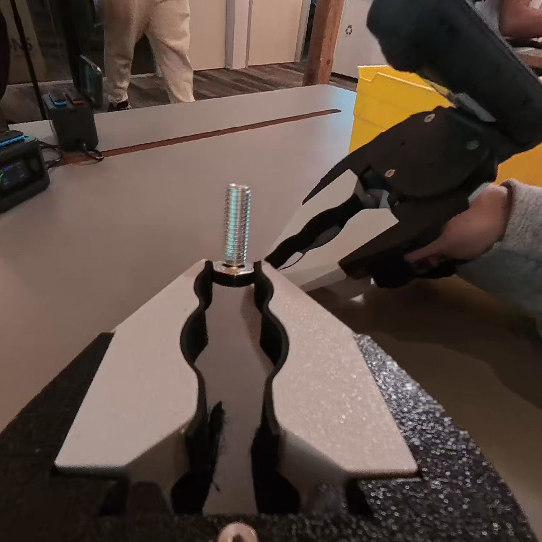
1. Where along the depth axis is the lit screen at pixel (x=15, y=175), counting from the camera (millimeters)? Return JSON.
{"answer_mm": 309}
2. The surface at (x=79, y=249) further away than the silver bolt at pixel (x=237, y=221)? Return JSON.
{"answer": true}
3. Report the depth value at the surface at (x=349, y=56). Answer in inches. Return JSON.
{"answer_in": 171}
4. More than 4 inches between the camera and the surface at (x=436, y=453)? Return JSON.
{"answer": false}
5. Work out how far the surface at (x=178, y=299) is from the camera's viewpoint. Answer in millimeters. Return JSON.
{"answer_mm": 106}
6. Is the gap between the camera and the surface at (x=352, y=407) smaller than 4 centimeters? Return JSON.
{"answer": false}
